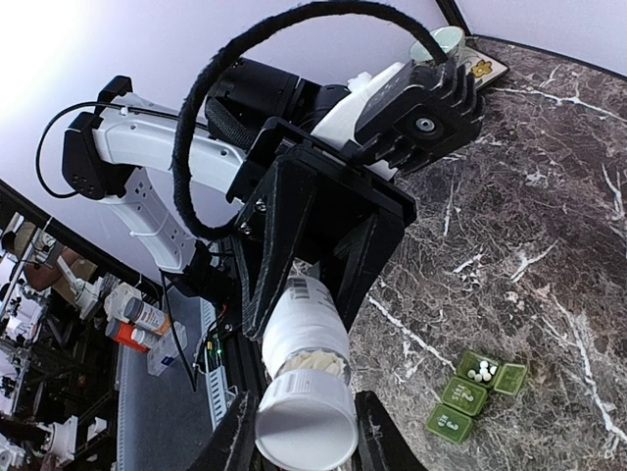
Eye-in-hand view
### If this photo were printed on thin paper and viewed from the front, which side would the marble be on, left or right?
right

### Suppose I rotate this shot 90° clockwise to make it portrait. Will the marble sit lower or higher in the frame than the round white cap at (x=306, y=427)?
lower

### If y coordinates were measured upward from the bottom edge of the photo, which of the marble or the round white cap at (x=306, y=427) would have the smaller y?
the round white cap

